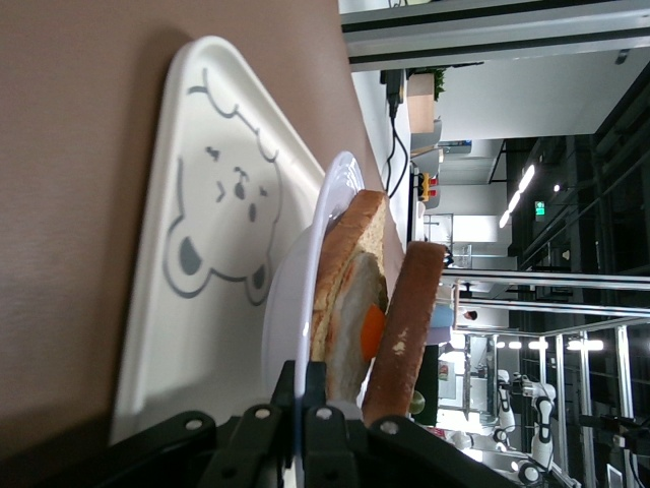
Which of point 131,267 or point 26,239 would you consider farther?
point 131,267

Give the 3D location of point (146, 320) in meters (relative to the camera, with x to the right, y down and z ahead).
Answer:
(-0.064, 0.025, 0.138)

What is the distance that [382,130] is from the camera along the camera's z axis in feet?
2.54

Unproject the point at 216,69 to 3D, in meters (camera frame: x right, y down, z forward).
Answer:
(-0.051, -0.082, 0.180)

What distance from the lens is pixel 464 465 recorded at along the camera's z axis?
0.09m

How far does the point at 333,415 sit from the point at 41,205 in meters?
0.10

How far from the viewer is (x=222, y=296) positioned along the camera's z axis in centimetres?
19.4

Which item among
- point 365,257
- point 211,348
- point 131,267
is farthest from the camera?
point 365,257

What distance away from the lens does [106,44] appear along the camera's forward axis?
4.95 inches

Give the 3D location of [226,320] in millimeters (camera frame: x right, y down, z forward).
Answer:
(-51, 37, 199)

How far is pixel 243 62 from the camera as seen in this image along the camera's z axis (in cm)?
18.2

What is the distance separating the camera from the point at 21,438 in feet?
0.34

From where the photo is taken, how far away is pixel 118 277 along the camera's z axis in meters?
0.13

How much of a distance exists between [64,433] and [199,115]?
12.7 centimetres

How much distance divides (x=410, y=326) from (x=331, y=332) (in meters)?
0.04

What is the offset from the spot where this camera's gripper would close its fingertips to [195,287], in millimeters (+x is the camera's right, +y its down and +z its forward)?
(-48, -45, 8)

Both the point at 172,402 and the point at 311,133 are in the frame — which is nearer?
the point at 172,402

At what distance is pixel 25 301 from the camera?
10.2cm

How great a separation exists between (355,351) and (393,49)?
282 mm

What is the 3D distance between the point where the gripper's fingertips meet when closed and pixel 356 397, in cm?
5.3

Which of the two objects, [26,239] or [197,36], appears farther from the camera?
[197,36]

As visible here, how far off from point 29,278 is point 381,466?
10.7 cm

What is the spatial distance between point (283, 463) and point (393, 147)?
0.89 meters

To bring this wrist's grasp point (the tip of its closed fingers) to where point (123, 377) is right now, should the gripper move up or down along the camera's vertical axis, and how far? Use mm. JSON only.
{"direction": "up", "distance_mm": 19}

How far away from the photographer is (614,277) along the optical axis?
1259mm

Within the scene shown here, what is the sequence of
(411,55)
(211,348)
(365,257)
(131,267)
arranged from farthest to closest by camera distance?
(411,55), (365,257), (211,348), (131,267)

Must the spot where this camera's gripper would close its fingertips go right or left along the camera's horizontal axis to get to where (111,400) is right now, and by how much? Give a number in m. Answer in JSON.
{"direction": "left", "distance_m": 0.062}
